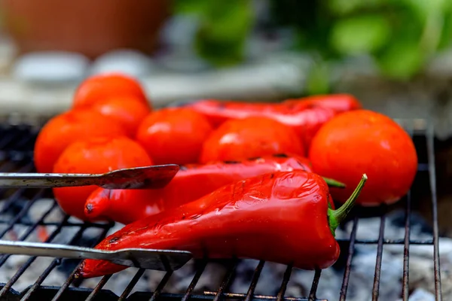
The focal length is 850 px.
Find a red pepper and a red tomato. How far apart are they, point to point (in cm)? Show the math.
Red pepper: at (244, 225), depth ≈ 50.2 cm
Red tomato: at (365, 156), depth ≈ 56.5 cm
Difference in the image plane ≈ 9.1 cm
Depth difference = 56.5 − 50.2 = 6.3 cm
Straight-line distance = √(difference in the image plane² + depth difference²) = √(9.1² + 6.3²) = 11.1 cm
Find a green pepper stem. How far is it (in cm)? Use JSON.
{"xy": [345, 207], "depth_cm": 50.0}
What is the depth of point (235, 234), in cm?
50.5
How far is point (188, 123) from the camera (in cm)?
62.1
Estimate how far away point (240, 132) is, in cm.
58.7
